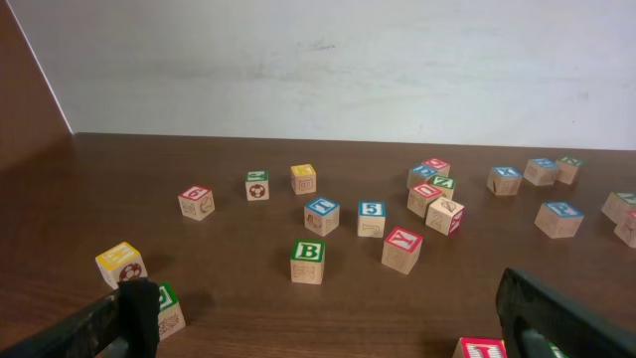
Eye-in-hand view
In this picture, how far from the camera is the surface at (422, 195)? Use inches. Round it.
=> 16 inches
From the camera, how far is the surface at (111, 262)? Use inches. Round it.
=> 12 inches
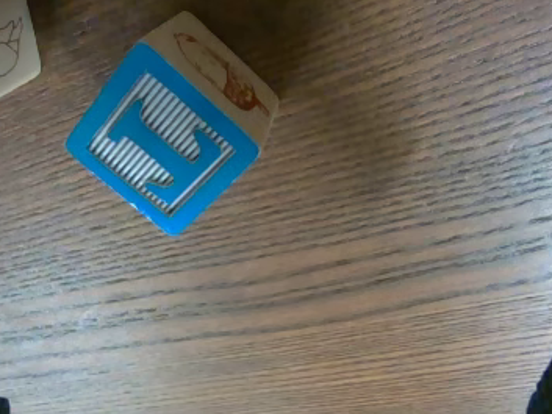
In this picture, how far from the camera is the surface at (252, 67)? Use inches. Round it.
=> 5 inches
From the camera, how far is the surface at (66, 330)? Use inches. Round it.
=> 7 inches
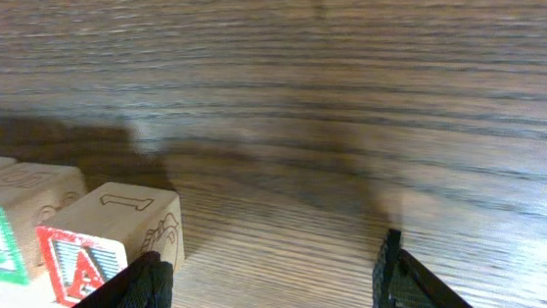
In this picture, how far from the camera is the surface at (204, 270)? Use inches. Round it.
=> 5 inches
From the camera, how far is the surface at (20, 208)? Use inches. Round it.
=> 4 inches
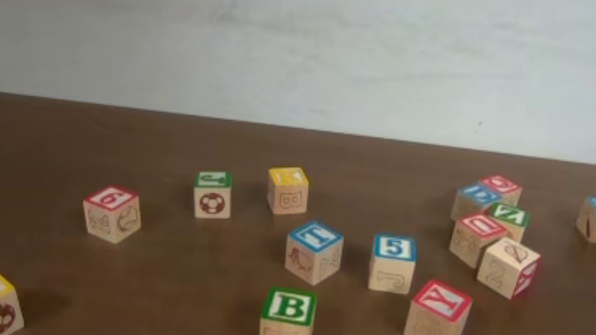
In this picture, how far from the camera is the surface at (166, 122)? Use inches. Round it.
=> 25 inches
From the camera, how far is the surface at (34, 152)? Use inches. Round it.
=> 21 inches
